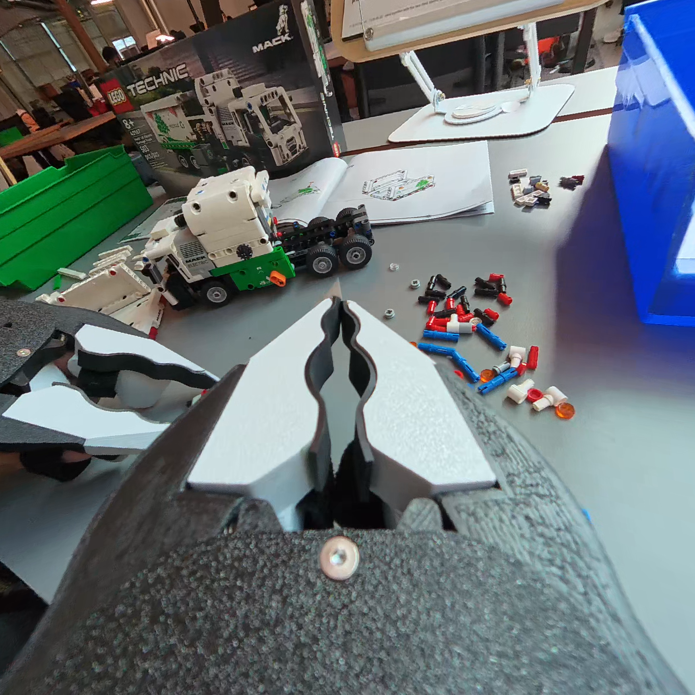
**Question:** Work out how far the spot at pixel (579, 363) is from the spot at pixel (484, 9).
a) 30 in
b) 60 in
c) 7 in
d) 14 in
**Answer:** d

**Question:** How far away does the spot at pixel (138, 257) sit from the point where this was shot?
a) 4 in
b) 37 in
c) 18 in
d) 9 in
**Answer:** c

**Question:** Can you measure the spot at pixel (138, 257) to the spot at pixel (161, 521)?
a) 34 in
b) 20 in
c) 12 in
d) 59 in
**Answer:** b

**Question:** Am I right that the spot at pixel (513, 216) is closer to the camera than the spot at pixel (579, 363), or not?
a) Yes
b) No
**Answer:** b

